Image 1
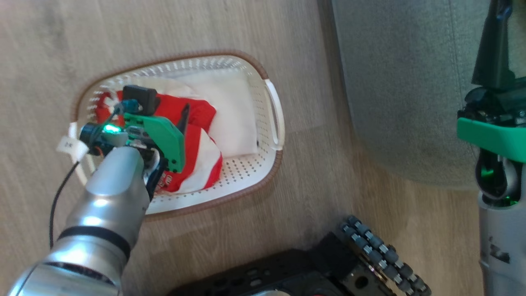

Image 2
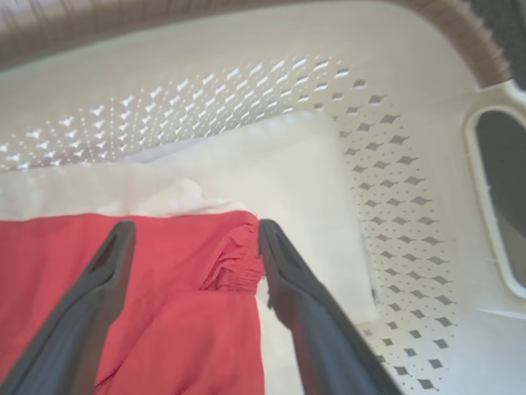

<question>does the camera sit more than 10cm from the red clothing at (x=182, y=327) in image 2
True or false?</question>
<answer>True.</answer>
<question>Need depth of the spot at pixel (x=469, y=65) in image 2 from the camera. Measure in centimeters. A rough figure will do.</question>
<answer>I'd say 14cm.</answer>
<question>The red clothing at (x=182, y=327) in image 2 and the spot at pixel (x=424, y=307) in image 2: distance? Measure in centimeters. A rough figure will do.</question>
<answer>Best guess: 15cm.</answer>
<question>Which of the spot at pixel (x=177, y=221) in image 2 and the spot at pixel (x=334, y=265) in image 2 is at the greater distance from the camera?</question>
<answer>That's the spot at pixel (x=334, y=265) in image 2.</answer>
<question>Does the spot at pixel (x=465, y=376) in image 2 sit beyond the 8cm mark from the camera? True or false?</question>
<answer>True.</answer>
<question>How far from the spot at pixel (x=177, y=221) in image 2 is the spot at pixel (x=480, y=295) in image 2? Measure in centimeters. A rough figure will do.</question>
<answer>I get 17cm.</answer>
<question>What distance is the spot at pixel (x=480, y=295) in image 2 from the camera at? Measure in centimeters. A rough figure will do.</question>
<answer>It's 19cm away.</answer>
